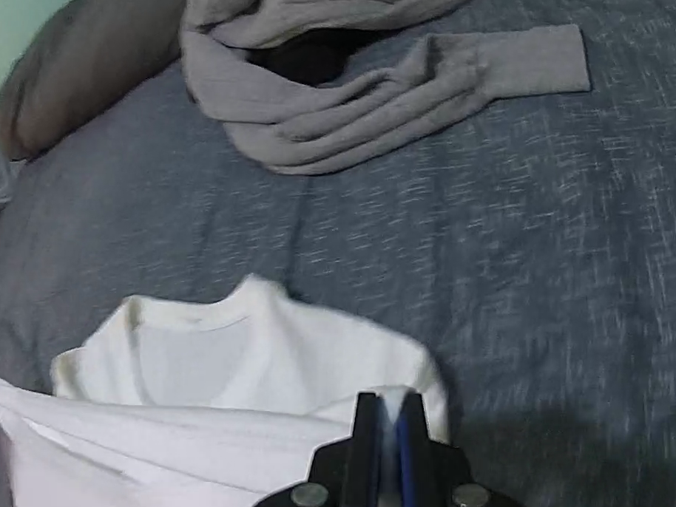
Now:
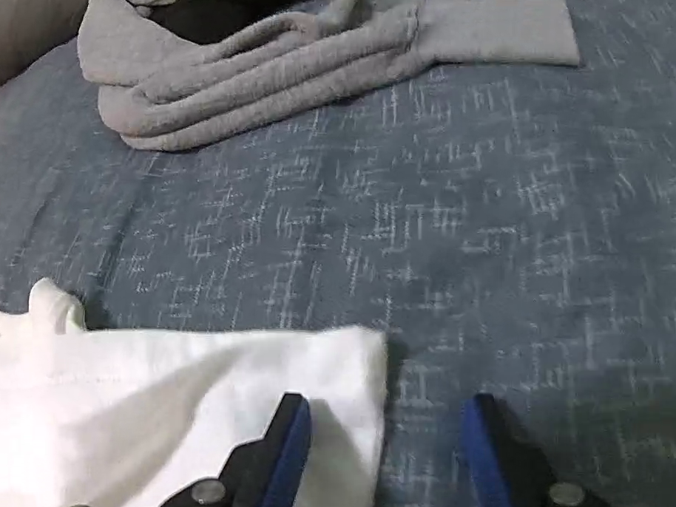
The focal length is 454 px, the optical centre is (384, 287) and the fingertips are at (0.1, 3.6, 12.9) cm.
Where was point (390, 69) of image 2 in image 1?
[464, 107]
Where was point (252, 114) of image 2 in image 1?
[376, 146]
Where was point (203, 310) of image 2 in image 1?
[374, 280]
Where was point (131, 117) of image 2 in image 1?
[277, 153]
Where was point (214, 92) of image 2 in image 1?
[345, 133]
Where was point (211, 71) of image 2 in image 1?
[336, 115]
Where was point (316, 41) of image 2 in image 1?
[410, 90]
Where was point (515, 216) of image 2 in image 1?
[554, 205]
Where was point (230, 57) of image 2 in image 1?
[347, 103]
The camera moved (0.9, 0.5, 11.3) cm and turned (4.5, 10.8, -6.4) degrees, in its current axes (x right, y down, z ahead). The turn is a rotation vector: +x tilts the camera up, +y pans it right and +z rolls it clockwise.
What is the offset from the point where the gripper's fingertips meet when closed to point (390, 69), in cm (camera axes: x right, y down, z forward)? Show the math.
Same point in image 1: (464, 107)
Lens distortion: significant, but it mostly cancels in the depth
Without the rotation = (464, 107) rotated by (-4.5, -10.8, 6.4) degrees = (393, 155)
Disparity in y = 155 - 69 = 86 px
Pixels from centre = 155 - 287 = -132 px
Depth = (focal length · move down - pixels from centre · move ahead) / disparity = (454 · 0.5 - (-132) · 11.3) / 86 = (227 - (-1491.6)) / 86 = 1718.6 / 86 = 20.0 cm
Right of the camera ≈ 0.3 cm
Down from the camera ≈ -10.5 cm
Offset = (right, down, depth) - fingertips = (0.3, -10.5, 20.0) - (0.1, 3.6, 12.9) = (0.2, -14.1, 7.1) cm
Would closing now pinch that exact spot? no
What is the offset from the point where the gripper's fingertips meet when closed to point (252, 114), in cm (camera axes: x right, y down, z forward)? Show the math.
Same point in image 1: (376, 146)
Lens distortion: too large to triangulate
Depth by eye ≈ 20.5 cm
Right of the camera ≈ -6.5 cm
Down from the camera ≈ -8.5 cm
Offset = (right, down, depth) - fingertips = (-6.5, -8.5, 20.5) - (0.1, 3.6, 12.9) = (-6.6, -12.1, 7.6) cm
Would closing now pinch that exact spot? no
